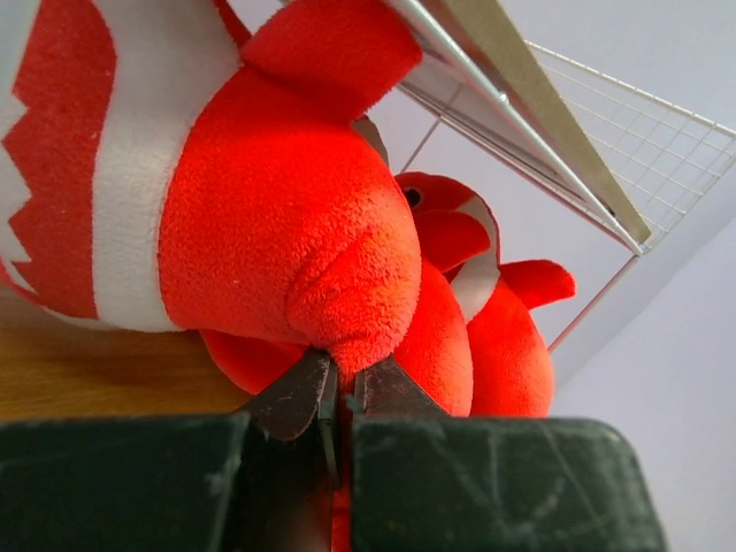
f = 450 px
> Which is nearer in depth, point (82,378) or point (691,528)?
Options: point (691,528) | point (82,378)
point (82,378)
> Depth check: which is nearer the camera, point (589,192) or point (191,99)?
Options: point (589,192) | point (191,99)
point (191,99)
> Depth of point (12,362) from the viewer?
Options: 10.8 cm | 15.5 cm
15.5 cm
